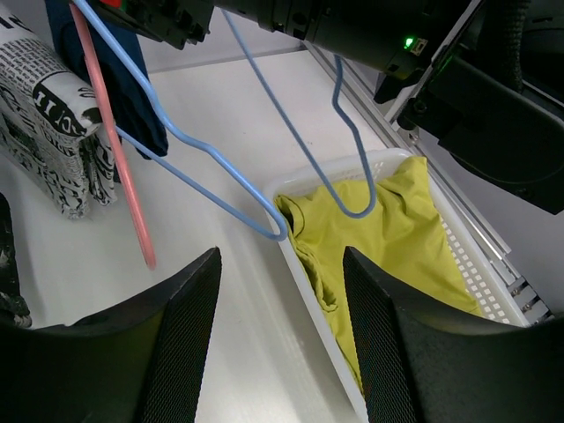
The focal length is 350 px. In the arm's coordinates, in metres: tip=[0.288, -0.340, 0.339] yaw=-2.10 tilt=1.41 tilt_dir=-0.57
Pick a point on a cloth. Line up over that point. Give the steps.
Cloth: pixel (402, 235)
Spot straight below the gripper: (218, 357)
Error right in the picture ≈ 0.249 m
Error up in the picture ≈ 0.166 m
Picture right, in the arm's axes = (cos(yaw), sin(yaw)) = (cos(-2.10), sin(-2.10)) = (-0.505, -0.863)
Picture up, in the arm's axes = (-sin(yaw), cos(yaw)) = (0.863, -0.505)
Move = error right × picture right + error up × picture up = 0.249 × (-0.505, -0.863) + 0.166 × (0.863, -0.505) = (0.018, -0.299) m
Goal = tip + move = (0.288, -0.340) + (0.018, -0.299) = (0.306, -0.639) m
Length of the move = √(0.018² + (-0.299)²) = 0.300 m
Lined up to begin with (within 0.02 m)? 0.300 ≥ 0.02, so no
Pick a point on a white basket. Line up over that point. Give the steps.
White basket: pixel (485, 284)
Spot straight below the gripper: (218, 357)
Error right in the picture ≈ 0.349 m
Error up in the picture ≈ 0.091 m
Picture right, in the arm's axes = (cos(yaw), sin(yaw)) = (cos(-2.10), sin(-2.10)) = (-0.505, -0.863)
Picture up, in the arm's axes = (-sin(yaw), cos(yaw)) = (0.863, -0.505)
Move = error right × picture right + error up × picture up = 0.349 × (-0.505, -0.863) + 0.091 × (0.863, -0.505) = (-0.098, -0.347) m
Goal = tip + move = (0.288, -0.340) + (-0.098, -0.347) = (0.190, -0.687) m
Length of the move = √((-0.098)² + (-0.347)²) = 0.361 m
Lined up to begin with (within 0.02 m)? 0.361 ≥ 0.02, so no
